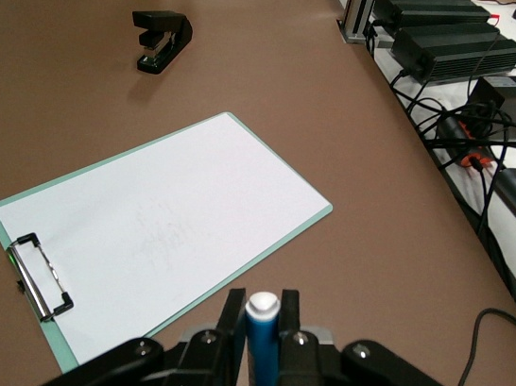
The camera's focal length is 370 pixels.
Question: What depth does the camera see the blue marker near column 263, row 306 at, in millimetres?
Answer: Somewhere near 147 millimetres.

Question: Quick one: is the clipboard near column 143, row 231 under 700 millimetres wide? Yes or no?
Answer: Yes.

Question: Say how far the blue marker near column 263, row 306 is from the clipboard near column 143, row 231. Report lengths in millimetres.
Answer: Just about 279 millimetres.

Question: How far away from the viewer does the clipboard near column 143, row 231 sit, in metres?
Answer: It's roughly 0.385 metres from the lens.

